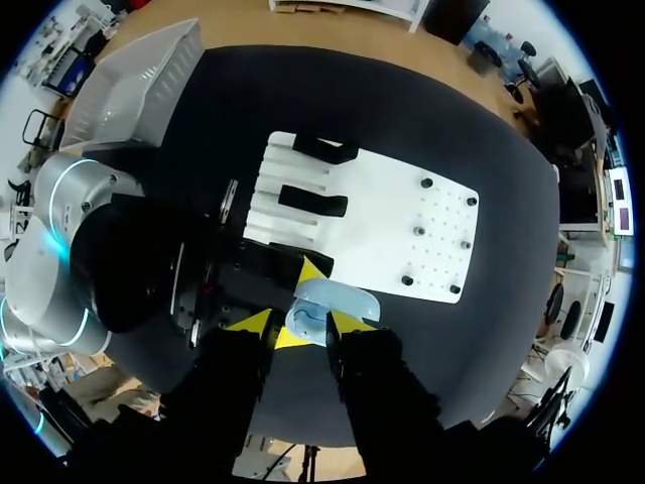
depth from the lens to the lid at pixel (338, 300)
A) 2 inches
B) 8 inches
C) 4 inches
C
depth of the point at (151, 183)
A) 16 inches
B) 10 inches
B
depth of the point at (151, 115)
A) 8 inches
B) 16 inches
A
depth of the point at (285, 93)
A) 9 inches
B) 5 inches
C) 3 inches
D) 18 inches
A
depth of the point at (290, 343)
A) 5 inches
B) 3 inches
A
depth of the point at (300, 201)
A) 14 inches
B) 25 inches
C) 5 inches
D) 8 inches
D
